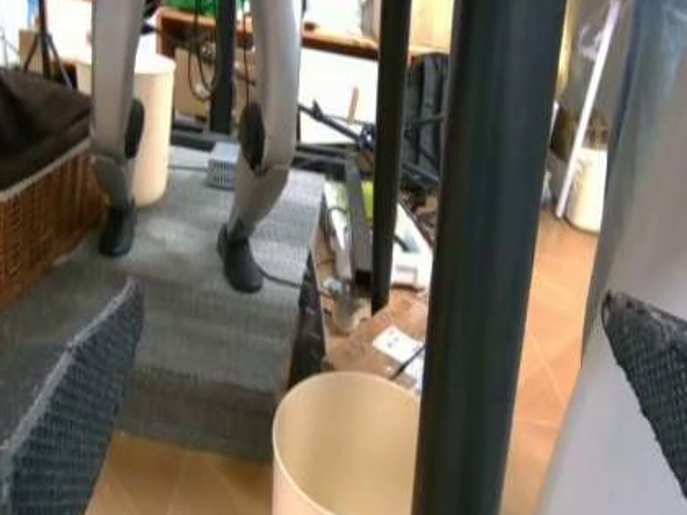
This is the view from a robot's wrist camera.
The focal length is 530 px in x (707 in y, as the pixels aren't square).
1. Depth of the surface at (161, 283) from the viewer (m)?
1.115
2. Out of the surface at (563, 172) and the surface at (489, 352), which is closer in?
surface at (489, 352)
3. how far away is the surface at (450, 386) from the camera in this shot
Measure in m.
0.264
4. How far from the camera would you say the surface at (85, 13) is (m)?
2.142
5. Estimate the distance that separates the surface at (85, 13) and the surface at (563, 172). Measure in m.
2.015
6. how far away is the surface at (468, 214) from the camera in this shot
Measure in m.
0.245
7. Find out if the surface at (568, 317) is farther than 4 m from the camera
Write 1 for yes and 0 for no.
0
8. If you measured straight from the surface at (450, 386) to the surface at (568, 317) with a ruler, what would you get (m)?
1.454
